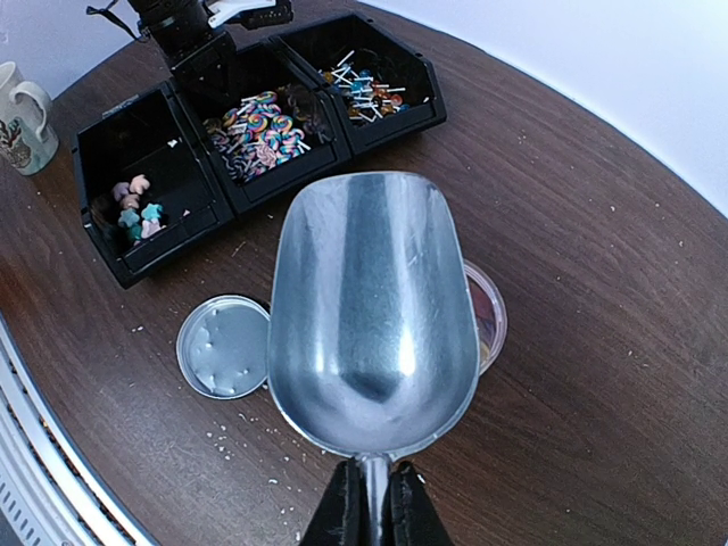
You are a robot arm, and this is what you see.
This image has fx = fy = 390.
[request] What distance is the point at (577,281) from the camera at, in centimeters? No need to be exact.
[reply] 34 cm.
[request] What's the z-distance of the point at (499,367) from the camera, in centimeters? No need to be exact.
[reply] 30 cm.
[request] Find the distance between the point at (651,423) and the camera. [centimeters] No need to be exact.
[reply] 28 cm.
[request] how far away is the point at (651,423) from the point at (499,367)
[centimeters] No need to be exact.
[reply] 18 cm.
